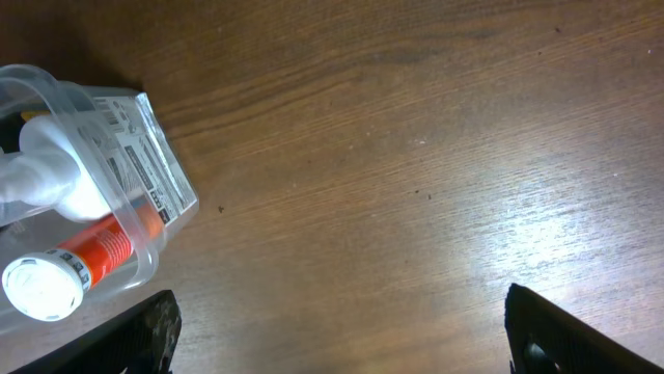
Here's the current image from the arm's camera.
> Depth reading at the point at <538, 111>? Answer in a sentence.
The point at <538, 111> lies at roughly 9.9 in from the camera.
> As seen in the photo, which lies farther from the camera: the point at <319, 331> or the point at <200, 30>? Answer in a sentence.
Between the point at <319, 331> and the point at <200, 30>, the more distant from the lens is the point at <319, 331>.
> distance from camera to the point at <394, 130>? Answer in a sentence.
The depth of the point at <394, 130> is 10.3 in.
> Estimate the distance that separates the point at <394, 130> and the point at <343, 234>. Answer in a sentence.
The straight-line distance between the point at <394, 130> and the point at <343, 234> is 3.8 in.
